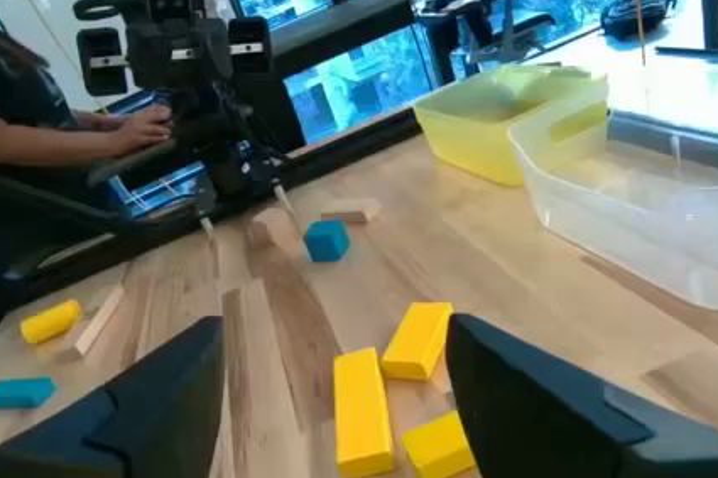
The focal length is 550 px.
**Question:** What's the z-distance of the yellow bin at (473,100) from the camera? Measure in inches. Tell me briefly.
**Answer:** The camera sees the yellow bin at (473,100) at a depth of 27 in.

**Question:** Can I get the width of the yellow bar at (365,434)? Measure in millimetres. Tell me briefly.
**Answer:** A grasp on the yellow bar at (365,434) requires a jaw opening of about 29 mm.

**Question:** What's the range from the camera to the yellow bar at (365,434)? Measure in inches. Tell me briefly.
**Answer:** The z-distance from the camera to the yellow bar at (365,434) is 12 in.

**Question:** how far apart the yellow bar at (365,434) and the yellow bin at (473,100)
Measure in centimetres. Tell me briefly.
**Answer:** distance from the yellow bar at (365,434) to the yellow bin at (473,100) is roughly 51 cm

